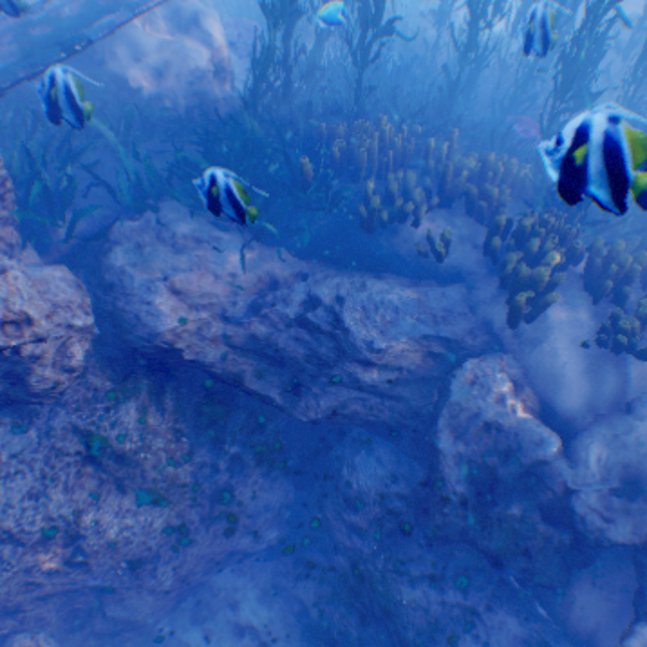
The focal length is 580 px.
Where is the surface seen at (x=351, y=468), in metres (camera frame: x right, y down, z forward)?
(0.41, 2.11, 8.19)

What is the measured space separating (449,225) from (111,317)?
4799 millimetres

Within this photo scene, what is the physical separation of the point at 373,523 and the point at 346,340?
2848mm

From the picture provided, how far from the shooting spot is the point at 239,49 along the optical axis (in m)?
15.6

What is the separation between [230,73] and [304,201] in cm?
504

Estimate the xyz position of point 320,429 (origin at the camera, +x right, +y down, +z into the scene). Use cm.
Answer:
(-3, 164, 879)

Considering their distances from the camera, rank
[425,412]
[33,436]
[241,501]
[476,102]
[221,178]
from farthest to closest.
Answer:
1. [476,102]
2. [241,501]
3. [425,412]
4. [33,436]
5. [221,178]

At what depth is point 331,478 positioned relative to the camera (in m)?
8.64

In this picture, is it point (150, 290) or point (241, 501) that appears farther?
point (241, 501)

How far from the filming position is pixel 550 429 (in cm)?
673

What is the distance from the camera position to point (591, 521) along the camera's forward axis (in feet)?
20.9

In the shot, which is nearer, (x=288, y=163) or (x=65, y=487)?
(x=65, y=487)

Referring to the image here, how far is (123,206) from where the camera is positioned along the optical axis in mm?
8415

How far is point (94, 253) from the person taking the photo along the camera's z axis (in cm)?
778

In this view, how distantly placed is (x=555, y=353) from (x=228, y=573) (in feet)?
22.0

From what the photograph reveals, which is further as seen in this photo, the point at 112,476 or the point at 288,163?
the point at 288,163

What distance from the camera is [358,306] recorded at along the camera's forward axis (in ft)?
24.1

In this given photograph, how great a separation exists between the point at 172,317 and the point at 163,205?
2.01 meters

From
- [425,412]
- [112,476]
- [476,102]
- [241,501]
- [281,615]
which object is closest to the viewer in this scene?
[112,476]

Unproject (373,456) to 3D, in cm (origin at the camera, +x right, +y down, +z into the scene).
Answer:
(71, 190, 808)

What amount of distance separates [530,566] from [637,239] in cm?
506

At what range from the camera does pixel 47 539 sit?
22.3 ft

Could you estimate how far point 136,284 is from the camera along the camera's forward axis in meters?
7.12
